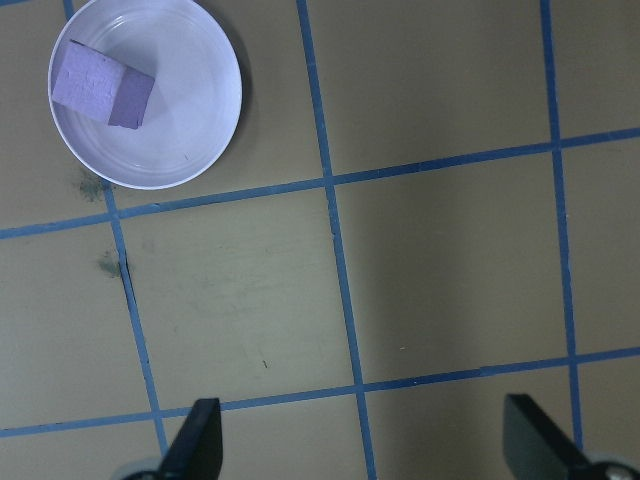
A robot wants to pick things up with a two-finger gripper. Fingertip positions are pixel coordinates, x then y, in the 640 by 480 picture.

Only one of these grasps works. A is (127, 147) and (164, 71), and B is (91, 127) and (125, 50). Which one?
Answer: B

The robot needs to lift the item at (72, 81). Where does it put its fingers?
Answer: [[88, 122], [124, 54]]

